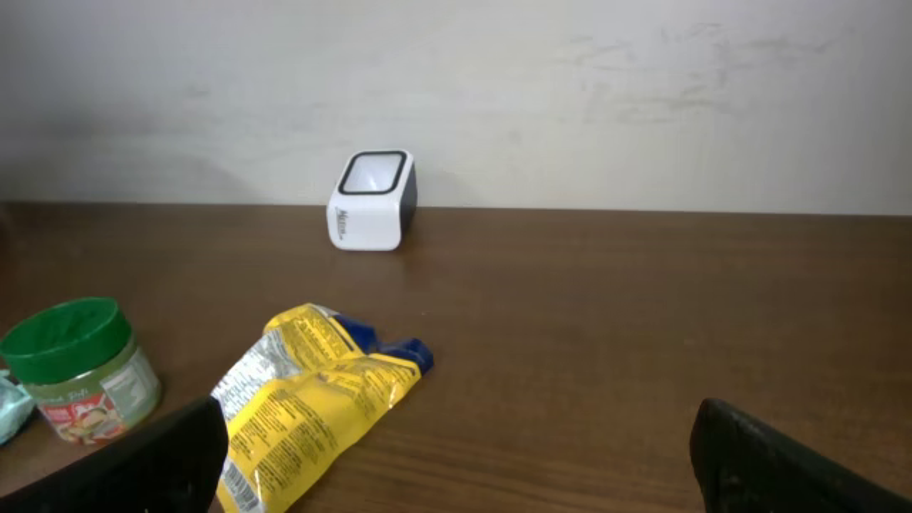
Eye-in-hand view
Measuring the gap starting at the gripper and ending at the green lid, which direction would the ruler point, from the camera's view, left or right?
left
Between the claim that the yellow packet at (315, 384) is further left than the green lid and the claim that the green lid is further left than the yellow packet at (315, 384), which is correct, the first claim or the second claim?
the second claim
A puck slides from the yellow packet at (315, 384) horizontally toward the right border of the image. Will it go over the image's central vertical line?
yes
